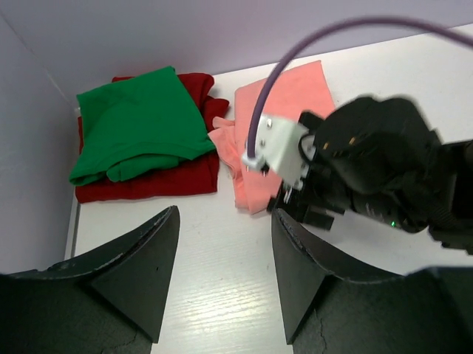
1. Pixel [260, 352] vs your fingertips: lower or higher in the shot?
In the shot, pixel [260, 352] appears lower than the fingertips.
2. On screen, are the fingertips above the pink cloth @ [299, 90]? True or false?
False.
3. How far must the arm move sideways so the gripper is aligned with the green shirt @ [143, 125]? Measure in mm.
152 millimetres to the left, approximately.
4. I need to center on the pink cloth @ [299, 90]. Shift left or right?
My answer: right.
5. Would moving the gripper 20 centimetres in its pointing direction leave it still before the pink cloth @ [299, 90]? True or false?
True
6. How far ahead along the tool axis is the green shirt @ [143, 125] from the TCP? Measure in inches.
Approx. 11.7 inches.
